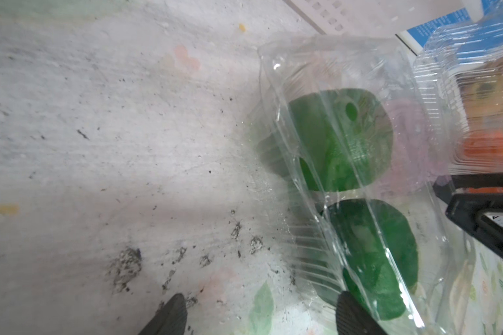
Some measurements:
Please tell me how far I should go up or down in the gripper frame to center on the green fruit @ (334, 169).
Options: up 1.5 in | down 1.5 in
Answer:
up 1.5 in
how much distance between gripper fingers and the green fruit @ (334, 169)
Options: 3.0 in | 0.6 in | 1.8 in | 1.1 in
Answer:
3.0 in
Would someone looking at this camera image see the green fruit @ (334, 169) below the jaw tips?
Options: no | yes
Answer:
no
